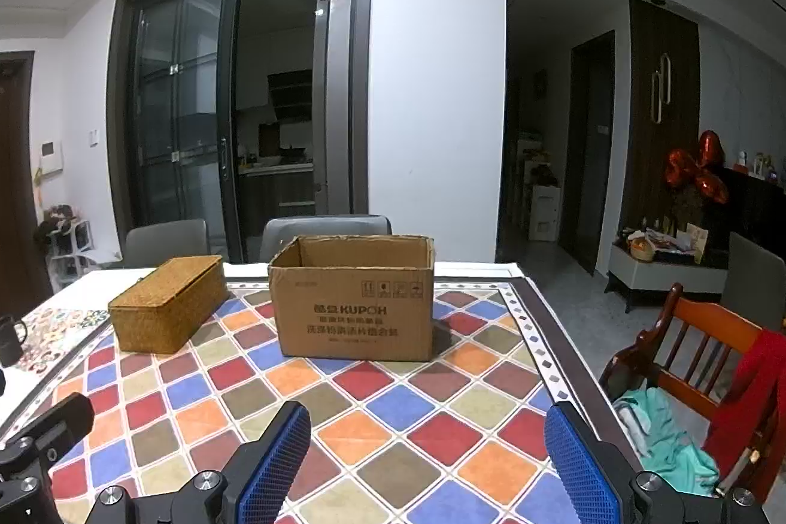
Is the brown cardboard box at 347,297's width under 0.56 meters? yes
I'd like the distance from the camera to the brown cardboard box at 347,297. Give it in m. Somewhere near 0.492 meters.
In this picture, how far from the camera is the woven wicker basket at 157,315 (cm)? Its depth is about 49.3 centimeters.
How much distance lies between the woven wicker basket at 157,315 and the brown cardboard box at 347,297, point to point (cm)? Just about 34.1 centimeters.
